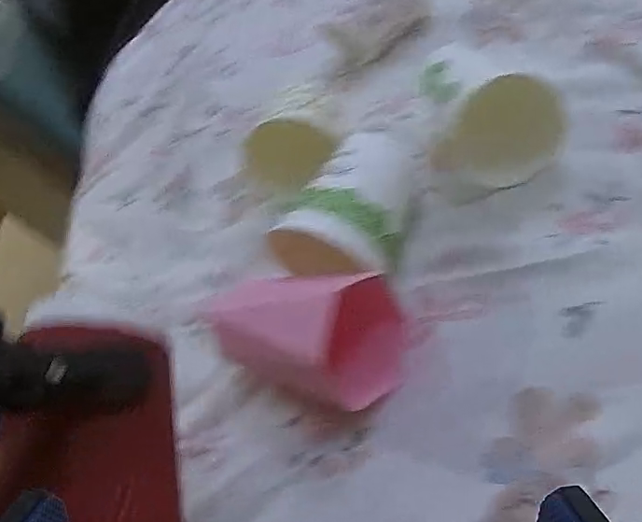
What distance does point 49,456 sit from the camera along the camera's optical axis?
170mm

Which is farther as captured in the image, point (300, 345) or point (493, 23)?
point (493, 23)

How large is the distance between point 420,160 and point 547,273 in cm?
12.4

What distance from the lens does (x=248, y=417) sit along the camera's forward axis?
0.324m

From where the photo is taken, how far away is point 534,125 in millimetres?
298

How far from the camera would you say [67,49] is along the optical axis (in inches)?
27.30

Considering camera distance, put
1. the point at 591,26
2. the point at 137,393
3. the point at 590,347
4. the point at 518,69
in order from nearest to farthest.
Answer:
the point at 137,393 → the point at 590,347 → the point at 518,69 → the point at 591,26

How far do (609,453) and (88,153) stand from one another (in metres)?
0.606

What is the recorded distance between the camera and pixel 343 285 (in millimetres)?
268

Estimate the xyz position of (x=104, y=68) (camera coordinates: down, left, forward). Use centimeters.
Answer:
(-28.0, 30.2, 74.6)

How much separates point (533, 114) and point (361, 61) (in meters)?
0.205

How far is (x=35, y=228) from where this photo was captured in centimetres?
107.3

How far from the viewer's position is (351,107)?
1.443 feet

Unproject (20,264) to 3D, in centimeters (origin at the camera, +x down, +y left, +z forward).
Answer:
(-1.0, 106.1, 184.7)

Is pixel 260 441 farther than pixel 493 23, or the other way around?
pixel 493 23

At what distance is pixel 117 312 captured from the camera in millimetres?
447

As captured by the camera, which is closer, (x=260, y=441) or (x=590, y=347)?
(x=590, y=347)

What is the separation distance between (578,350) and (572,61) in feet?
0.670

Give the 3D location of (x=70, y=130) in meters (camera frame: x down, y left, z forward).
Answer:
(-0.173, 0.315, 0.670)

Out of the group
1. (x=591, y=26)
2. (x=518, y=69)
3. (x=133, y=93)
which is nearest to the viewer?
(x=518, y=69)

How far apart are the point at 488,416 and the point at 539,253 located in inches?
3.53

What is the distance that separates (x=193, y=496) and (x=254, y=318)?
0.114m

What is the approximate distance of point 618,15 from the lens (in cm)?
32.8
